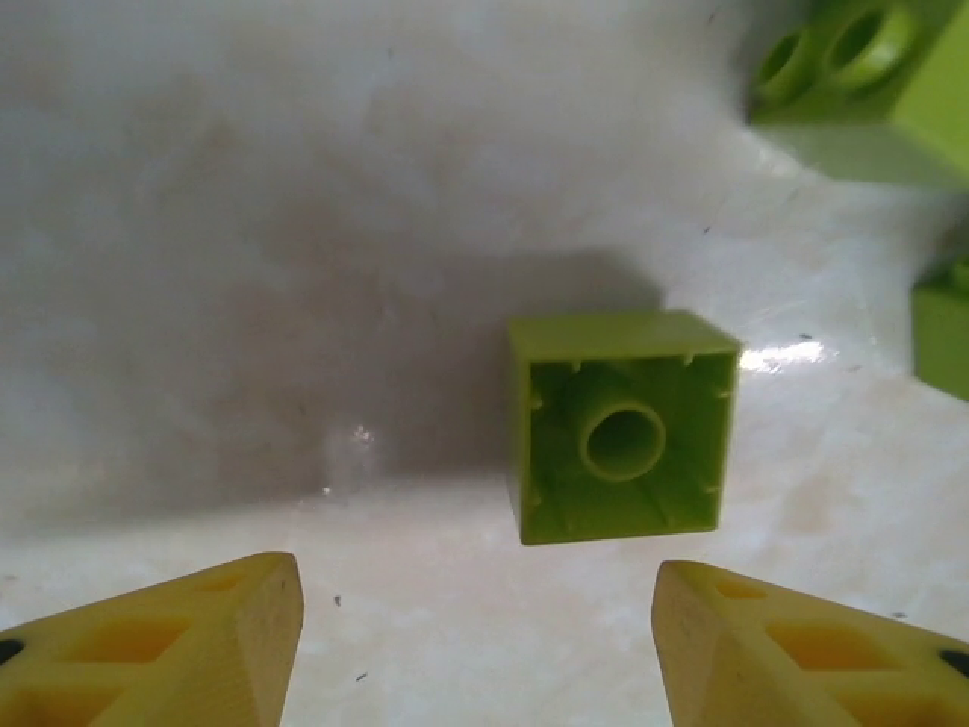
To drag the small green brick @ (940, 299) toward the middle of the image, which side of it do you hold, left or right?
Left
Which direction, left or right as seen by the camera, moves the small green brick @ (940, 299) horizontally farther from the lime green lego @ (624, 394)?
Right
